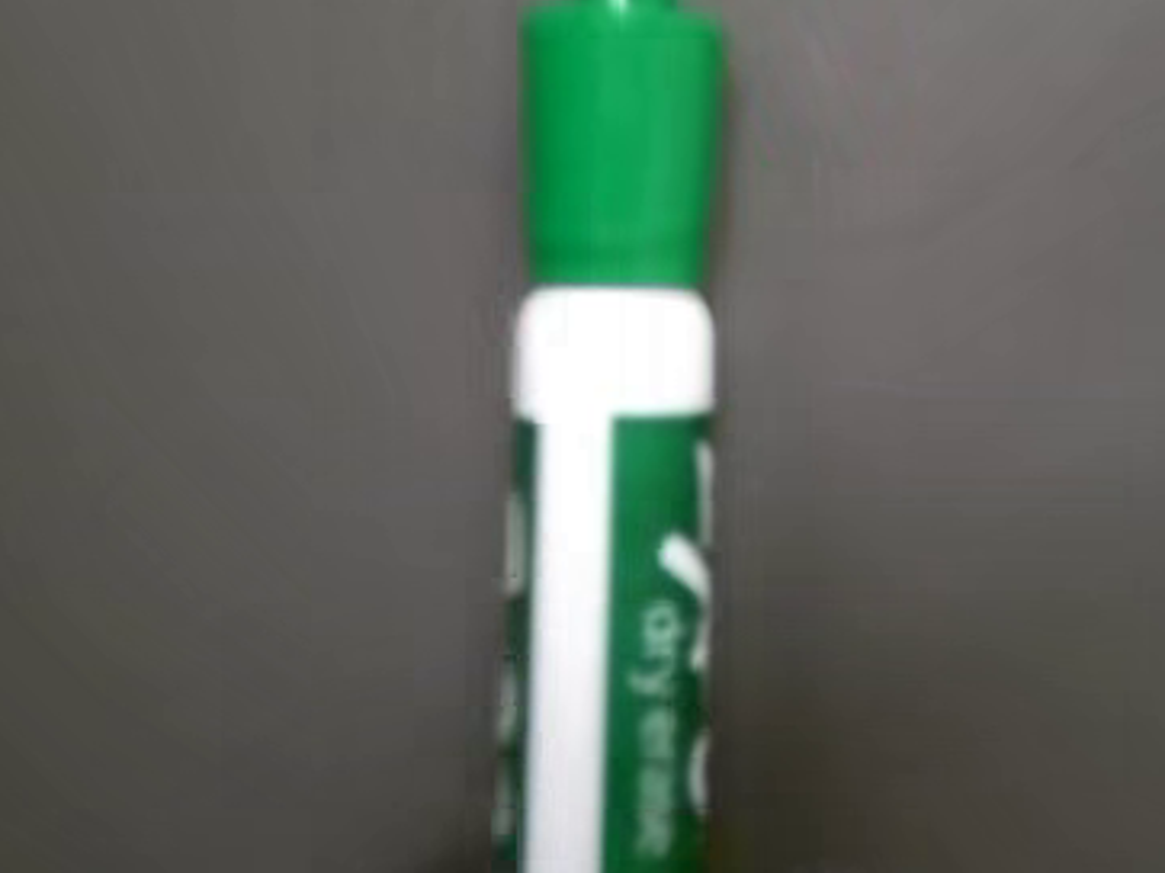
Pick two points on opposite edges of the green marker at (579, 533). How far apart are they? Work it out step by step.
True size: about 1.9 cm
Endpoints: (507, 531), (710, 537)
Size in pixels = sqrt((710 - 507)^2 + (537 - 531)^2) = 203 px
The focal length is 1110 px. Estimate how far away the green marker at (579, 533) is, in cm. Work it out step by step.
Depth = focal length * true size / size in pixels = 1110 * 1.9 / 203 = 10.4 cm
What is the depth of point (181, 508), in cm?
12.7
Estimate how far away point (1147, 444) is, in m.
0.12
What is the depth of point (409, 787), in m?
0.13
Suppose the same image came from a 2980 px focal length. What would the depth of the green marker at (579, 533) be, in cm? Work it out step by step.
Depth = focal length * true size / size in pixels = 2980 * 1.9 / 203 = 27.9 cm
